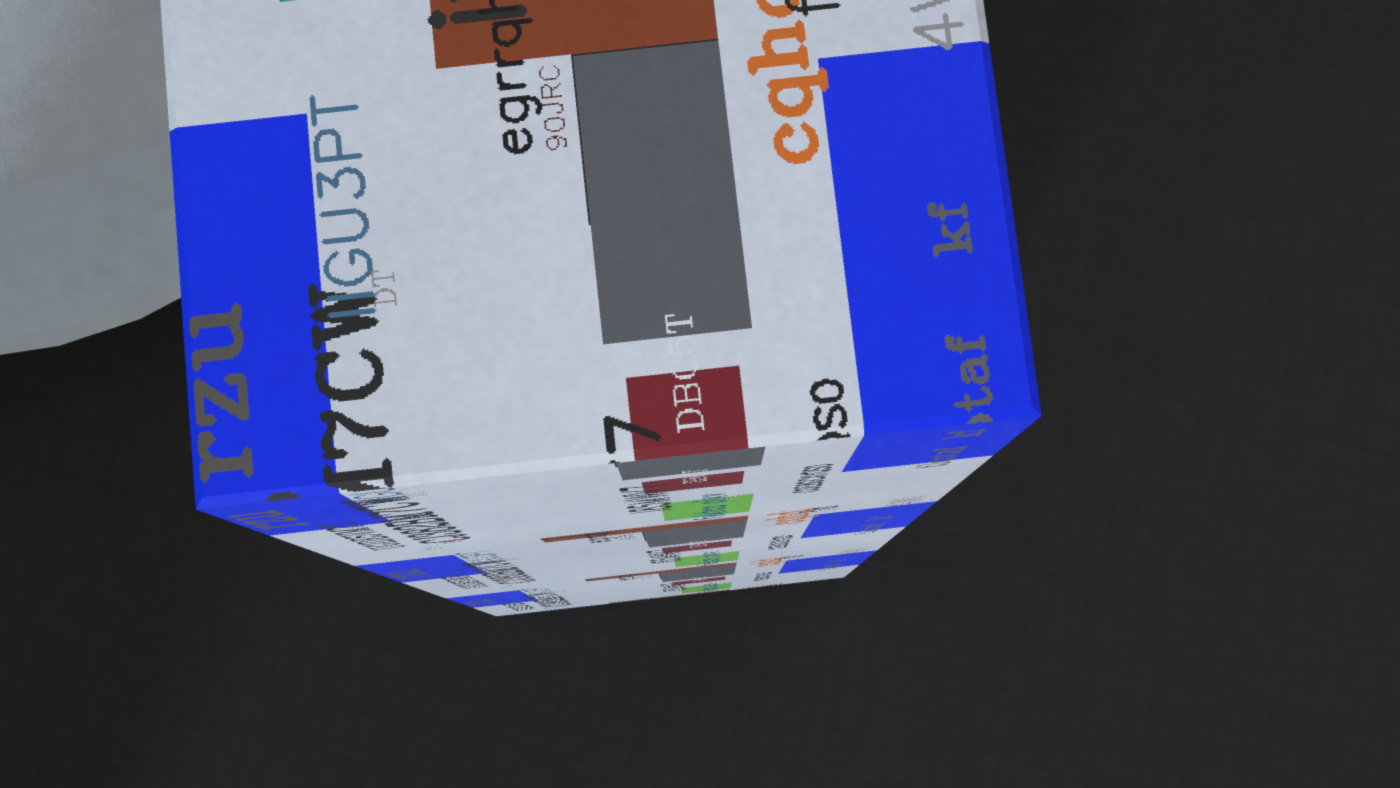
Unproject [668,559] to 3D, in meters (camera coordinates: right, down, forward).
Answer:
(-0.004, 0.023, 0.261)

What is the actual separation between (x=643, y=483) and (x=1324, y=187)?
25.1cm

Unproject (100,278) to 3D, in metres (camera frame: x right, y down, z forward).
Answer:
(-0.112, -0.022, 0.353)

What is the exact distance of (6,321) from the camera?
34.9 centimetres

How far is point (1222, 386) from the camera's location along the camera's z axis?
0.37m

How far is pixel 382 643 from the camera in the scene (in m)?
0.36

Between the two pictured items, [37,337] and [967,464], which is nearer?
[967,464]

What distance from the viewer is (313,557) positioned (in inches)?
14.33

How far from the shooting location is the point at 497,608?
0.34 metres

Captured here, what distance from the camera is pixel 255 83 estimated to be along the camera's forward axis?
0.15m

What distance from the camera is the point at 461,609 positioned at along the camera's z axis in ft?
1.19

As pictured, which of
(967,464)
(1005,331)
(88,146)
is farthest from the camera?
(88,146)

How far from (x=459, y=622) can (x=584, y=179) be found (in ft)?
0.73

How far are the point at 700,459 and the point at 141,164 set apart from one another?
0.25m

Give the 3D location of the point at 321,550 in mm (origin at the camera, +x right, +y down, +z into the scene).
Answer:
(-39, 16, 193)

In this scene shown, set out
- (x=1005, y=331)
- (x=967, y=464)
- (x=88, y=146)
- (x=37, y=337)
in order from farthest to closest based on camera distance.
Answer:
(x=88, y=146), (x=37, y=337), (x=967, y=464), (x=1005, y=331)

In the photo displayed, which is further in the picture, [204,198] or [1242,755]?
[1242,755]

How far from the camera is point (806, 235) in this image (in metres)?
0.15

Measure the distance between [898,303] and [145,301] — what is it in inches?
9.03

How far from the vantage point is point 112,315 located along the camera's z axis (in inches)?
13.64

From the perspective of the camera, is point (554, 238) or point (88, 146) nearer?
point (554, 238)

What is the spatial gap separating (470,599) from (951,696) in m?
0.10

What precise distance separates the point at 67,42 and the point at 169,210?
4.5cm
